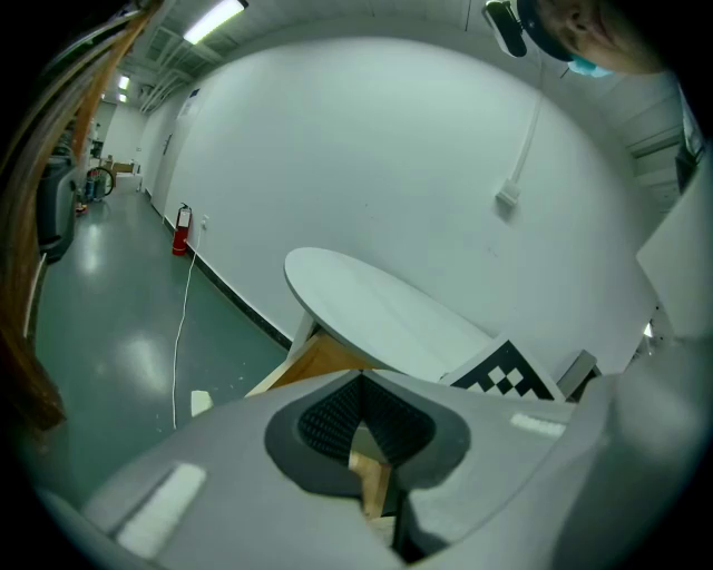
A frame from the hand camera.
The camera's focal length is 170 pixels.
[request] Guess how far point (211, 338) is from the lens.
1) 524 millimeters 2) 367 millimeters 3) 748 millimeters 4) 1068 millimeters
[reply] 3) 748 millimeters
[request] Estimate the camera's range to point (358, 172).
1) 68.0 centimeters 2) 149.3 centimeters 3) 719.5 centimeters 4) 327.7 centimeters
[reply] 1) 68.0 centimeters
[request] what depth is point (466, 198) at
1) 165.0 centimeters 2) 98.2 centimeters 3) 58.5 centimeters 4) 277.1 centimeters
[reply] 3) 58.5 centimeters
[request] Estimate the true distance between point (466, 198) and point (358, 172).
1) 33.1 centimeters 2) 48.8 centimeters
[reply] 2) 48.8 centimeters
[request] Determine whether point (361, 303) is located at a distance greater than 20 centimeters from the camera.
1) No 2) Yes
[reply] 2) Yes
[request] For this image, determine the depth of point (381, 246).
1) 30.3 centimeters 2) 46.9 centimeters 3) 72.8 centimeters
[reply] 3) 72.8 centimeters
